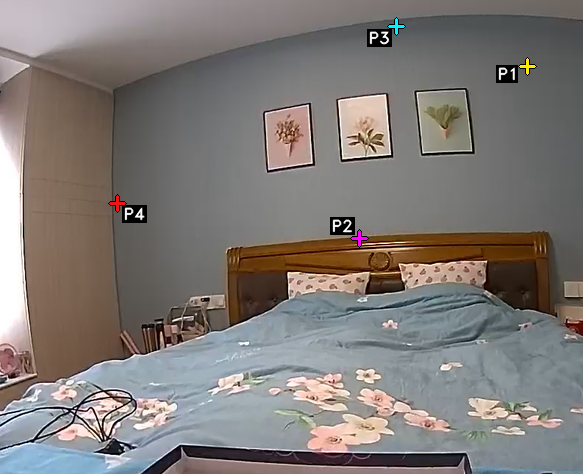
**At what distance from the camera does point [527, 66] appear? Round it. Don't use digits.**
two hundred twenty-five centimetres

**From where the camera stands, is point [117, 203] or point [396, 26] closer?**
point [396, 26]

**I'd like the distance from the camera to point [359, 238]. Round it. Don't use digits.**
two hundred forty-seven centimetres

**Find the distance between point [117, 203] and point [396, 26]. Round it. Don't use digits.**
two hundred nineteen centimetres

